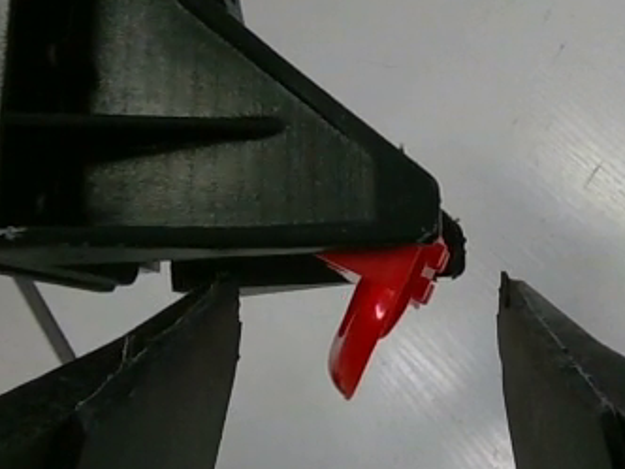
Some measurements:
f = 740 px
Input: Does the surface at 96,307 lie beyond 100 centimetres of the camera? Return a boolean.
Output: false
Input: How far would I have to move to get from the surface at 552,193 to the surface at 49,255 in a straight line? No need to be exact. Don't use digits.
Output: thirty-six centimetres
Input: How much farther off is the surface at 430,304 than the surface at 311,204? No need to be exact. Don't use digits.
Output: thirty-three centimetres
Input: What is the distance between the surface at 430,304 and the surface at 311,204, measured point to point? No need to be exact. Don't use digits.
Output: thirty-five centimetres
